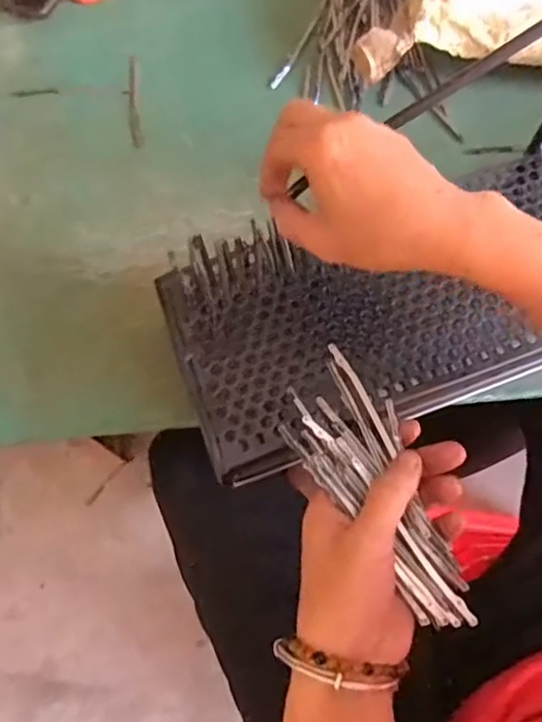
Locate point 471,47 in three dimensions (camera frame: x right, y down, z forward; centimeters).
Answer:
(17.8, -27.7, 53.6)

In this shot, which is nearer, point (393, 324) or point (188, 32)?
point (393, 324)

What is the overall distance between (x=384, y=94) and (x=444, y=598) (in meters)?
0.441

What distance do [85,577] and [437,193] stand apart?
93.2 centimetres

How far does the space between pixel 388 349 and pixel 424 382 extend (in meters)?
0.032

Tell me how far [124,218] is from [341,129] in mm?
270

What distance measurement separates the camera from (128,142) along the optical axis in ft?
1.829

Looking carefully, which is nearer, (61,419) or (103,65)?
(61,419)

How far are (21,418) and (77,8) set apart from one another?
0.408 metres

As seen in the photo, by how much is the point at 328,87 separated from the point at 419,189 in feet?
1.041

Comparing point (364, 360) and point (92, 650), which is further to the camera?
point (92, 650)

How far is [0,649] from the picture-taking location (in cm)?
100.2

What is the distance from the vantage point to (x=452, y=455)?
1.120ft

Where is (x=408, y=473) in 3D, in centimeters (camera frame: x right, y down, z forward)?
(7.4, 6.0, 33.4)

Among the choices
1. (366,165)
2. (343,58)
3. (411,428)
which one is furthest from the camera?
(343,58)

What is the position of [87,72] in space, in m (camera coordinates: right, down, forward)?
(-0.170, -0.269, 0.586)

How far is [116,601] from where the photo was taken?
1.023 metres

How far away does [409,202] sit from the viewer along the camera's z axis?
0.301 metres

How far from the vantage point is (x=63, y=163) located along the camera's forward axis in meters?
0.543

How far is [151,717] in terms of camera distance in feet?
3.157

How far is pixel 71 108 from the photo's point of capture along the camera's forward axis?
0.568m

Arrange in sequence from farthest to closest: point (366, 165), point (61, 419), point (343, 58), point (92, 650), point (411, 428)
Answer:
point (92, 650), point (343, 58), point (61, 419), point (411, 428), point (366, 165)

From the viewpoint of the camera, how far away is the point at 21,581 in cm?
103.7
